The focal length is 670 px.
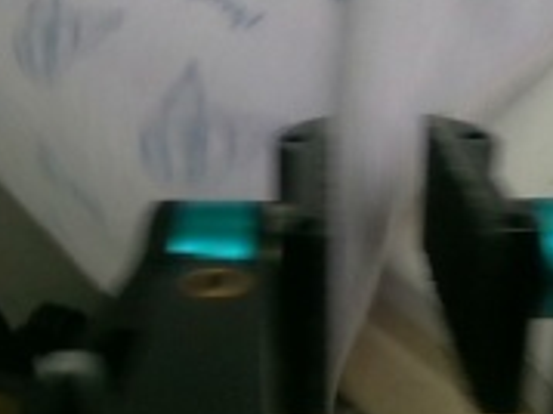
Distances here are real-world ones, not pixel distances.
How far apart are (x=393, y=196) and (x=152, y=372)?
0.206ft

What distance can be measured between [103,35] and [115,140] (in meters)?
0.030

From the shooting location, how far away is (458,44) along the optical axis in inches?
5.13

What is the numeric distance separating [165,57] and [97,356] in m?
0.102

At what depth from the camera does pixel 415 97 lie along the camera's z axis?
0.407ft

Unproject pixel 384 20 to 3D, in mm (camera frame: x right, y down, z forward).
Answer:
(23, -40, 139)

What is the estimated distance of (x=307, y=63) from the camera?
0.461 ft

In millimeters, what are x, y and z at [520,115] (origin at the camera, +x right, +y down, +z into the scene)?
(44, -17, 119)

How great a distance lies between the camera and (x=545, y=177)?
11.5 cm

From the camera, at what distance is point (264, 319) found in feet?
0.214

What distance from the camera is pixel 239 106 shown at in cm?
13.7

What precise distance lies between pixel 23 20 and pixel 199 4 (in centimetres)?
4.7

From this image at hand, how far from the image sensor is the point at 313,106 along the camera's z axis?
13.0 centimetres

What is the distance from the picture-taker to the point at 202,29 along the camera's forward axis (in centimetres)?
15.6

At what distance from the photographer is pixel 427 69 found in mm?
128

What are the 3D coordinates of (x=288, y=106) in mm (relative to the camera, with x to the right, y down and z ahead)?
(3, -20, 132)

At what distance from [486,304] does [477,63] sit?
0.066 meters
